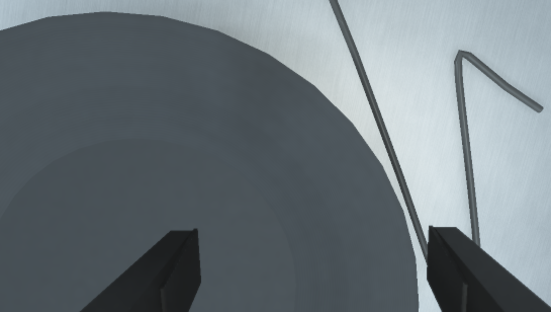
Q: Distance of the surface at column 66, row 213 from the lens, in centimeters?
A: 19.9
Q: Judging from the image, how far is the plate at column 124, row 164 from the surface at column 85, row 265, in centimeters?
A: 4.7
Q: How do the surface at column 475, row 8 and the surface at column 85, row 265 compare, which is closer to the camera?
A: surface at column 475, row 8
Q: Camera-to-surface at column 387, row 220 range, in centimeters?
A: 17.5
